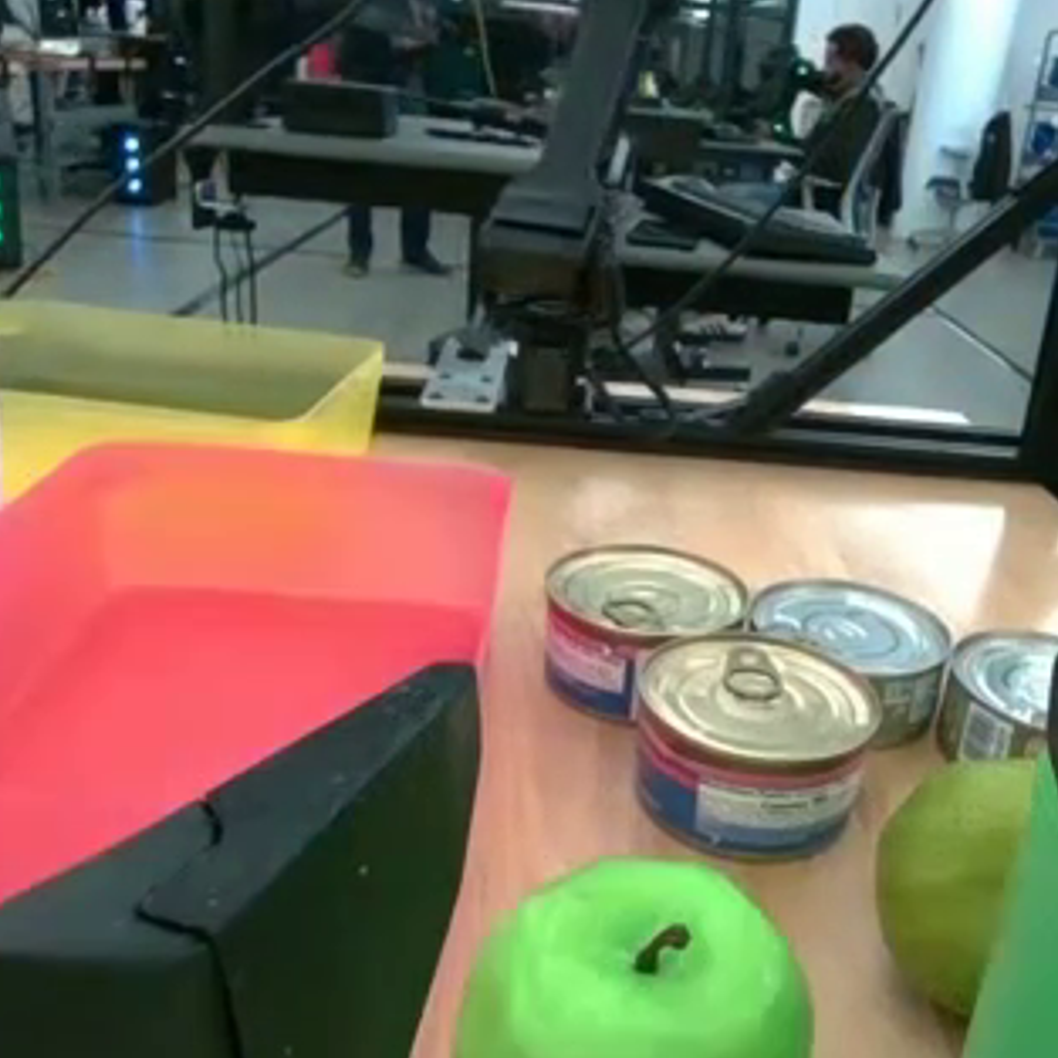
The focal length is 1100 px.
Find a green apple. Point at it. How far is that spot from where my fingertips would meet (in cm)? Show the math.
Where the fingertips would meet: at (763, 695), depth ~ 11.0 cm
Green apple: at (640, 992), depth ~ 21.8 cm
Forward = object depth - fingertip depth = 21.8 - 11.0 = 10.8 cm
Right of the fingertips ~ -1.4 cm
Down from the fingertips ~ 7.9 cm
Straight-line distance = sqrt(forward**2 + right**2 + down**2) = sqrt(10.8**2 + (-1.4)**2 + 7.9**2) = 13.5 cm
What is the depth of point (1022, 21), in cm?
428.0
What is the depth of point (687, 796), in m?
0.360
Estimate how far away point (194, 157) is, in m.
1.152
